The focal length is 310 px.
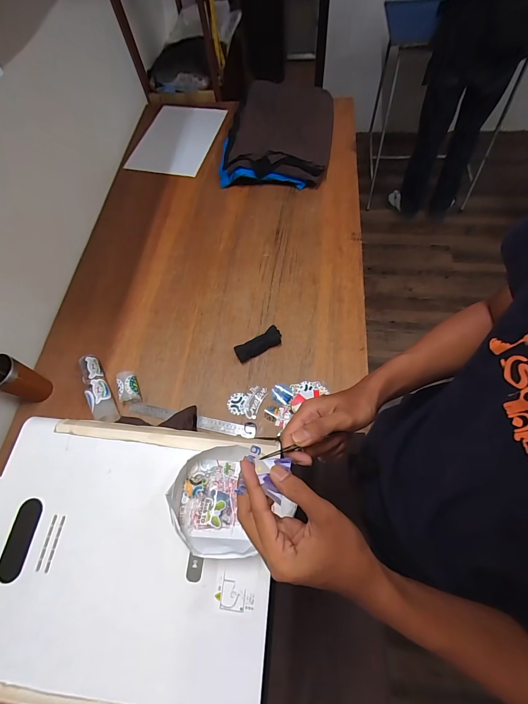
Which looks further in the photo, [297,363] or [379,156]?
[379,156]

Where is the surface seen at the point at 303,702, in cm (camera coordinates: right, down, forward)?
(6.5, 58.1, 49.6)

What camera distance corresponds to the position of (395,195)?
2.208 metres

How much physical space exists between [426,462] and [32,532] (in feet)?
2.072

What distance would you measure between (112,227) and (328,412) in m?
1.046

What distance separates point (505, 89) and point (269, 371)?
214.0 cm

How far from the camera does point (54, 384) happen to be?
2.738ft

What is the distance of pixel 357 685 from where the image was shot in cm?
52.6

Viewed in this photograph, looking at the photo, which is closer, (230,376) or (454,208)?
(230,376)

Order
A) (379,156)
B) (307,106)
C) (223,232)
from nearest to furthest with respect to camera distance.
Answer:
(223,232)
(307,106)
(379,156)

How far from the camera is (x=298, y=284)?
0.922 metres

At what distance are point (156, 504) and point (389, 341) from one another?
59.39 inches

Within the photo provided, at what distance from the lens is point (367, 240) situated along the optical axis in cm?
205.8

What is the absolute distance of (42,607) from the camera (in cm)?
46.9

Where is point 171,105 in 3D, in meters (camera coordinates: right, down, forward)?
(-0.402, -1.072, 1.374)

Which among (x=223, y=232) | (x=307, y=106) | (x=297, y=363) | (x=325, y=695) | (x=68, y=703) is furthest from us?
(x=307, y=106)

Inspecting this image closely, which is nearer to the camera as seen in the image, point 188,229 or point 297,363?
point 297,363

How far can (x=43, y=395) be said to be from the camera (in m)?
0.816

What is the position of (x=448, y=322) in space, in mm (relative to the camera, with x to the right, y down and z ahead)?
(259, -41, 435)

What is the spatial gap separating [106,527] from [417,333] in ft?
5.541

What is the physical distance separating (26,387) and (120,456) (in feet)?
1.275

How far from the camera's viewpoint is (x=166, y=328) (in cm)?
87.3

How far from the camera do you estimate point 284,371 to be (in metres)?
0.803
